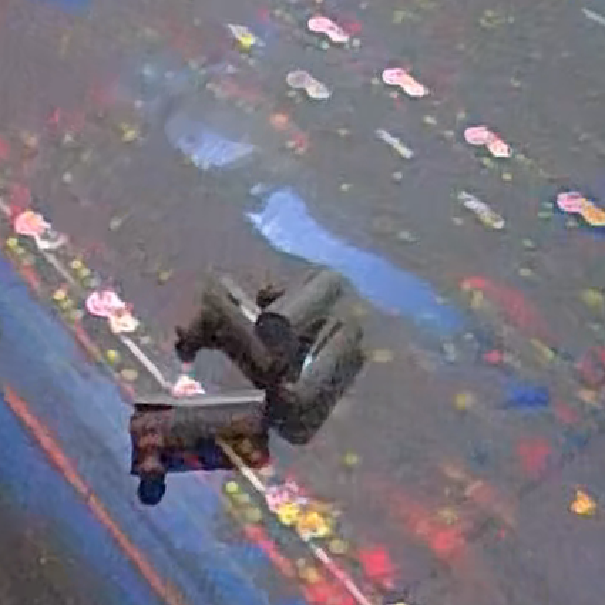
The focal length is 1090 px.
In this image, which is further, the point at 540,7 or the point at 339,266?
the point at 540,7

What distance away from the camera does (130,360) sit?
0.573 metres

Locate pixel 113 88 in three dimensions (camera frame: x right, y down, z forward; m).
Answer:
(-0.124, -0.139, 0.704)

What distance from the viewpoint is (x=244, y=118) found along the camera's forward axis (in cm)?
67.3

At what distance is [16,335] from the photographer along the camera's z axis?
0.586 m

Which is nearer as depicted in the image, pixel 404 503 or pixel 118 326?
pixel 404 503

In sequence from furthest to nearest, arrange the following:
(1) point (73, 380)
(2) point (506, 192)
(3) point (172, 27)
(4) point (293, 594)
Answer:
1. (3) point (172, 27)
2. (2) point (506, 192)
3. (1) point (73, 380)
4. (4) point (293, 594)

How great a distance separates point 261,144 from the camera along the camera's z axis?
657mm

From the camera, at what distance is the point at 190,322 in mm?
573

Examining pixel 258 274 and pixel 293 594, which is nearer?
pixel 293 594

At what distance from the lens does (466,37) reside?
2.357ft

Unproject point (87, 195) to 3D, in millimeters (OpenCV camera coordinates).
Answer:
(-126, -63, 642)

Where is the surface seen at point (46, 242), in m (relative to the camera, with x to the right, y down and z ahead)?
(-0.144, -0.034, 0.619)

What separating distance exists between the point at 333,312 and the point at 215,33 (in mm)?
262

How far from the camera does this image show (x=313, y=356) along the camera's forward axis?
554 millimetres

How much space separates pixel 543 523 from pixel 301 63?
35.3 centimetres

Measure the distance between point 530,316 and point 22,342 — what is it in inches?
10.62

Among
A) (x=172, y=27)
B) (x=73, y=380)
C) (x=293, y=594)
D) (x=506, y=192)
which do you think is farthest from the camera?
(x=172, y=27)

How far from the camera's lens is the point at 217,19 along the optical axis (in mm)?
747

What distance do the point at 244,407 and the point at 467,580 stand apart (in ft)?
0.424

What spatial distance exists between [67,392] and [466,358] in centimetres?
20.3

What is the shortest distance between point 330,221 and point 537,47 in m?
0.210

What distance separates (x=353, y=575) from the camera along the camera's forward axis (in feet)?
1.625
